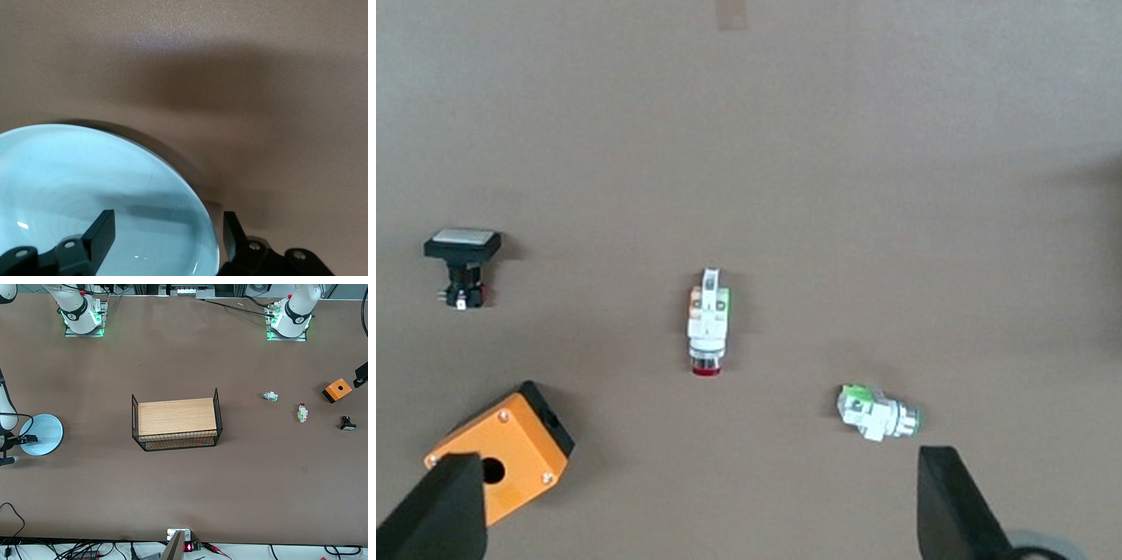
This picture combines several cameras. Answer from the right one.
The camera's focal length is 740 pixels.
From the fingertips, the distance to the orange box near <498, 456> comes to 449 mm.
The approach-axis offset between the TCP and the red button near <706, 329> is 406 mm.
